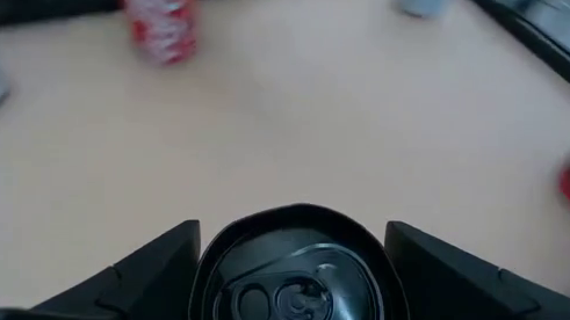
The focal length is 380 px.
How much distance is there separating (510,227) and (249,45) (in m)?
0.260

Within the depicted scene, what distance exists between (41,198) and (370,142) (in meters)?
0.246

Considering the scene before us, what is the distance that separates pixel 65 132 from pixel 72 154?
0.072ft

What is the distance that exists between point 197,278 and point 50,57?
1.006 feet

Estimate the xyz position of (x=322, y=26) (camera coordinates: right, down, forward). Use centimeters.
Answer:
(3.6, -13.3, 38.2)

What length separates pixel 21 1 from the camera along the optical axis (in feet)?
1.111

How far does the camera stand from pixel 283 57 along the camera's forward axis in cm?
34.9

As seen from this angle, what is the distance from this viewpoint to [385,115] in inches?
12.90

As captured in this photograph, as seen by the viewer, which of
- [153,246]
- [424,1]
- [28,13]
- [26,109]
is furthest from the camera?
[424,1]

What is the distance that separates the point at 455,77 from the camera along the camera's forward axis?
1.208 feet

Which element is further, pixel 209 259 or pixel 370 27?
pixel 370 27

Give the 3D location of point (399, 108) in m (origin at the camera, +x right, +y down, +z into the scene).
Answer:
(0.099, -0.044, 0.334)

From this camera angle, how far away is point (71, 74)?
30.3 centimetres

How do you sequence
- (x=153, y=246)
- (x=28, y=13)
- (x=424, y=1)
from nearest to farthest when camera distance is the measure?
(x=153, y=246), (x=28, y=13), (x=424, y=1)

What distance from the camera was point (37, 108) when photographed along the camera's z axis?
28.0 centimetres

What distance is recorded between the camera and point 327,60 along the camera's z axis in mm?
355

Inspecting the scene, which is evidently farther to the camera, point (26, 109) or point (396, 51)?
point (396, 51)

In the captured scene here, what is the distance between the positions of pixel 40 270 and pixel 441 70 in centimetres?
36.8

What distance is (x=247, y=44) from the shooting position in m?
0.352

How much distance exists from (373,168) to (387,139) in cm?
3.3

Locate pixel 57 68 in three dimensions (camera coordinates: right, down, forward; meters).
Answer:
(-0.191, -0.076, 0.304)

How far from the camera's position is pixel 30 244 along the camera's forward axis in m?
0.224

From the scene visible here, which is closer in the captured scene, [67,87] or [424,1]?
[67,87]
